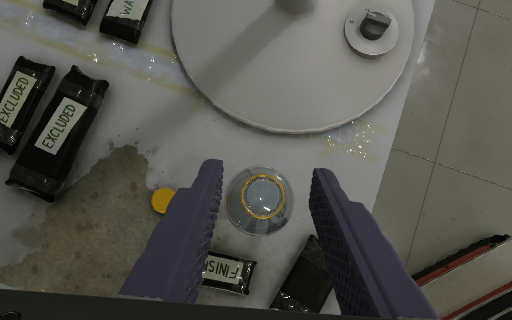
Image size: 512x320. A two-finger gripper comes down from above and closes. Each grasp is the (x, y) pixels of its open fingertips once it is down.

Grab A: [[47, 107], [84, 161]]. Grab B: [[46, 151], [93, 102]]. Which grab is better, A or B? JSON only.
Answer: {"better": "A", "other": "too_narrow"}

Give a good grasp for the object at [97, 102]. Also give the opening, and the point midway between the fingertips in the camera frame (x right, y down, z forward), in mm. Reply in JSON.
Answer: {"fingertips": [[37, 121], [95, 146]], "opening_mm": 81, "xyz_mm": [-239, -33, 456]}

